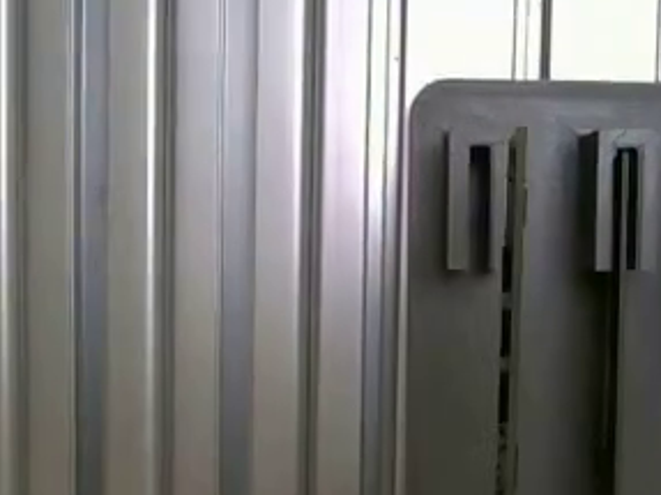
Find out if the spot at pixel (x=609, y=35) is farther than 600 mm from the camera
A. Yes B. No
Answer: B. No
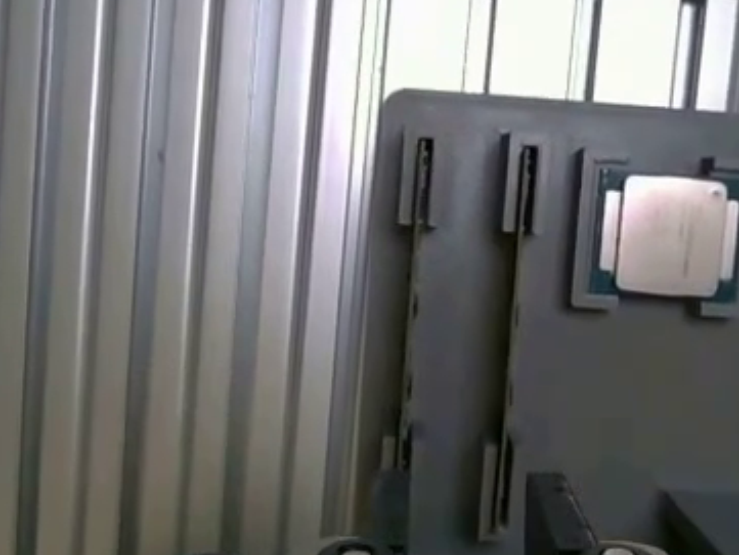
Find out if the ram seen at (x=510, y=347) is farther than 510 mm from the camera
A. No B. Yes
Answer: A. No
